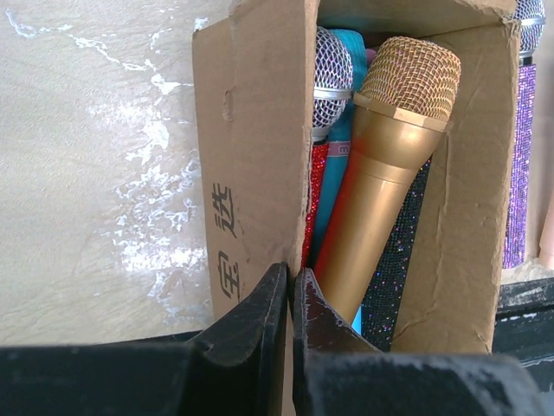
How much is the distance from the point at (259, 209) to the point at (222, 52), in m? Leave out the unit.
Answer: 0.087
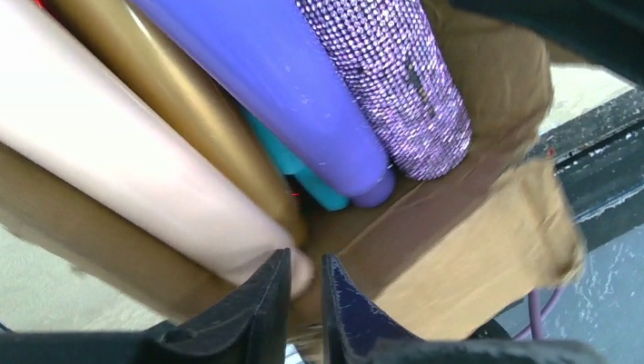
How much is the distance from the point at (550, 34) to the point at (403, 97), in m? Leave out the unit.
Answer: 0.050
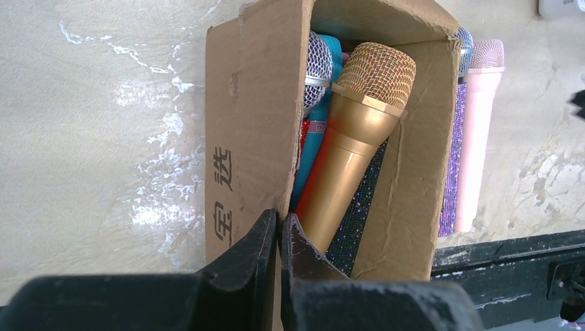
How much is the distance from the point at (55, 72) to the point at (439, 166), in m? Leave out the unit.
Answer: 0.312
